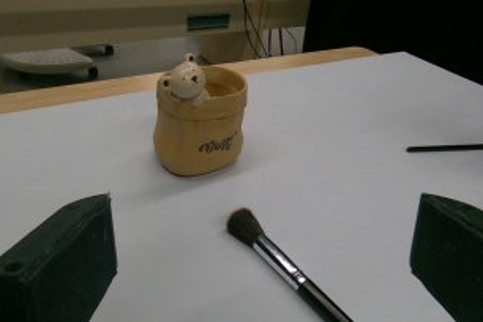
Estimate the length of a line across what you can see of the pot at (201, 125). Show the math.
Physical size: about 7.2 cm
Edges: (158, 113), (241, 118)
Size in pixels = sqrt((241 - 158)^2 + (118 - 113)^2) = 83 px
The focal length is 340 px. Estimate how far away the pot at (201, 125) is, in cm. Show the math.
Distance from the camera = focal length * physical size / size in pixels = 340 * 7.2 / 83 = 29.5 cm
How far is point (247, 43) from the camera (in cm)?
174.9
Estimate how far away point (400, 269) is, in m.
0.255
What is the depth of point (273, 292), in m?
0.231
